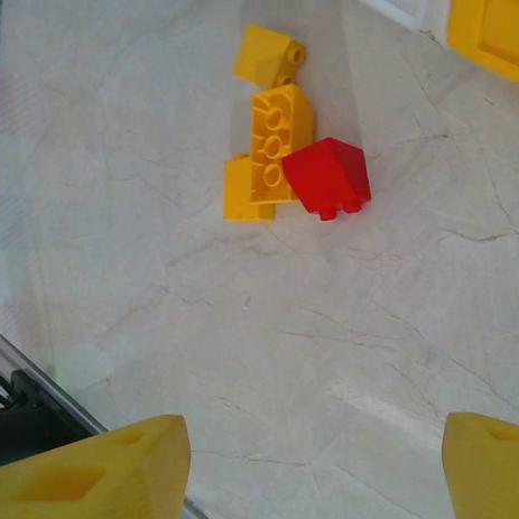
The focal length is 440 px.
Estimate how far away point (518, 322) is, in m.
0.190
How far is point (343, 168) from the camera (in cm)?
21.6
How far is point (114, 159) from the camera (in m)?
0.394
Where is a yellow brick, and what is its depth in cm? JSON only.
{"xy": [271, 56], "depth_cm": 25.9}
